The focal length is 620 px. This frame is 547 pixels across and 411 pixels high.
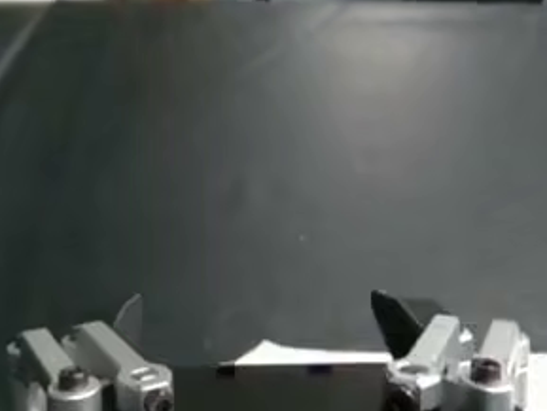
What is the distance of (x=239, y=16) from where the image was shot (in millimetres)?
499

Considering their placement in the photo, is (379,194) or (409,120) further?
(409,120)

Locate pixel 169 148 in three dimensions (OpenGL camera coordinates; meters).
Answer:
(-0.062, 0.034, -0.367)

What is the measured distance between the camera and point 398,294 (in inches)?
11.57

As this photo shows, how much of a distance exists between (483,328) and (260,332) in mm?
97

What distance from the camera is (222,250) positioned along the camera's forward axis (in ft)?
1.01

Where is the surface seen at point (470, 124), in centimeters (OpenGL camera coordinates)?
(12.4, 5.2, -39.9)

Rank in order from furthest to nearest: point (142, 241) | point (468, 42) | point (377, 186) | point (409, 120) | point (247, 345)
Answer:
1. point (468, 42)
2. point (409, 120)
3. point (377, 186)
4. point (142, 241)
5. point (247, 345)

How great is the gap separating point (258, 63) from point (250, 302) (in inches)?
8.42

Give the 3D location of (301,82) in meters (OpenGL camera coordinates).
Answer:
(0.019, 0.085, -0.427)

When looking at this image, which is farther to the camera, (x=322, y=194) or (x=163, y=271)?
(x=322, y=194)

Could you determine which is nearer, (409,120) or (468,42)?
(409,120)

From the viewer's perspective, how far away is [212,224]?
321mm

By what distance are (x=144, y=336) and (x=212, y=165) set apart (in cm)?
12.0

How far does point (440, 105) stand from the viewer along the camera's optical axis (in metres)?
0.41

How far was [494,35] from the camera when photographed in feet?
1.62

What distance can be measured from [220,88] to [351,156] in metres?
0.11

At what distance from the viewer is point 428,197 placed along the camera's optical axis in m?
0.34

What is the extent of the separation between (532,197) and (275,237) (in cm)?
14.6

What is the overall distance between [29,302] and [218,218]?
10.1 centimetres

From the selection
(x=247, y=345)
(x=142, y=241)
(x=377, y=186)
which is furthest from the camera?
(x=377, y=186)

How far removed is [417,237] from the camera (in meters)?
0.32

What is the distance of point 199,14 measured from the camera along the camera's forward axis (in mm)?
500
